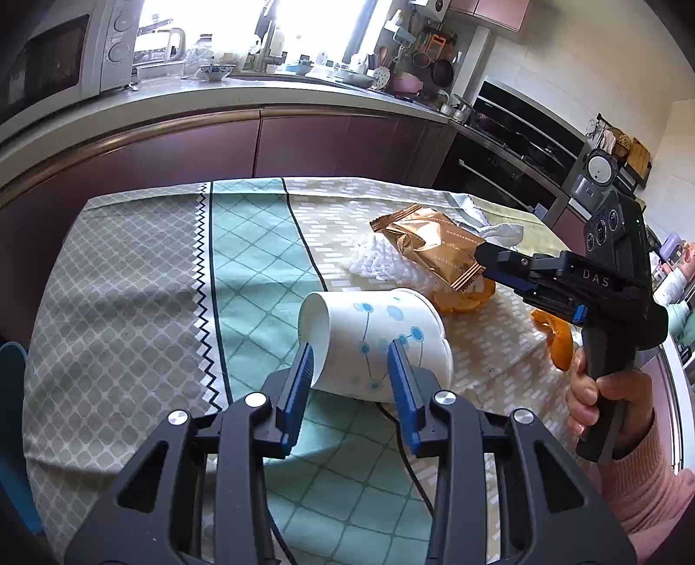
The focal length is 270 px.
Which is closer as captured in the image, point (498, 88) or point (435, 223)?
point (435, 223)

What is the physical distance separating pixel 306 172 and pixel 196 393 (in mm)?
728

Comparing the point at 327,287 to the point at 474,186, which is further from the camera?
the point at 474,186

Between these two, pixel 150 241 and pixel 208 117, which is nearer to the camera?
pixel 150 241

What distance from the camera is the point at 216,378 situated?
0.439ft

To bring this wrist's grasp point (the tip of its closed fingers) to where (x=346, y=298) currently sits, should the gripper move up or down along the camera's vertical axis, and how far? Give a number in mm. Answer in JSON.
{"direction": "up", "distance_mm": 26}

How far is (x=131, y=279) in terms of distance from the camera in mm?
151

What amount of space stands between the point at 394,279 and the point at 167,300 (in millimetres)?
184

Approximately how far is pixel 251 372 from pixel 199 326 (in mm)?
47

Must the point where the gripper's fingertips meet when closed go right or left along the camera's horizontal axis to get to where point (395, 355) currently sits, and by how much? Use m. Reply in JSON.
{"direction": "right", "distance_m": 0.020}

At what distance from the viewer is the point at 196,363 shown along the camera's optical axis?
0.135 m

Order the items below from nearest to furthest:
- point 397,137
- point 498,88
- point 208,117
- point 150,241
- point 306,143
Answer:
point 150,241
point 208,117
point 306,143
point 397,137
point 498,88

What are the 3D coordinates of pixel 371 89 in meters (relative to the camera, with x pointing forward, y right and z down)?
(1.291, 0.124, -1.133)

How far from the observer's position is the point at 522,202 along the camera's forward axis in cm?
139.8

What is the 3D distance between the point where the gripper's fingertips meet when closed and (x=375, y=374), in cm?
1.7

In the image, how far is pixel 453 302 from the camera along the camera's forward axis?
0.230 metres

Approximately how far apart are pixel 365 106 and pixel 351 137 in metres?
0.119

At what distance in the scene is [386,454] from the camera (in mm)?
130

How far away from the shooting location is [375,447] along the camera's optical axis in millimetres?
130

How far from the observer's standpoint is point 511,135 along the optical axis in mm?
1348

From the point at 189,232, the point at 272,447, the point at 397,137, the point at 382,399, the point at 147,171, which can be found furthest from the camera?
the point at 397,137

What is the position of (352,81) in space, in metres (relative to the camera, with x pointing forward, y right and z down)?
(1.124, 0.011, -1.053)

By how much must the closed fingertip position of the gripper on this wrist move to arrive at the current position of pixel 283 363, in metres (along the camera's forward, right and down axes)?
(0.025, -0.041, 0.015)

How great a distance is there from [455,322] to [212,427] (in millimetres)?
211

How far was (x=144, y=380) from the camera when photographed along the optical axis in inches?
4.45

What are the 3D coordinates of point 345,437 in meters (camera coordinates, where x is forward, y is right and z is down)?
(0.129, -0.003, 0.085)

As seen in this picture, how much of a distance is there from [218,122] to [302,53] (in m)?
0.902
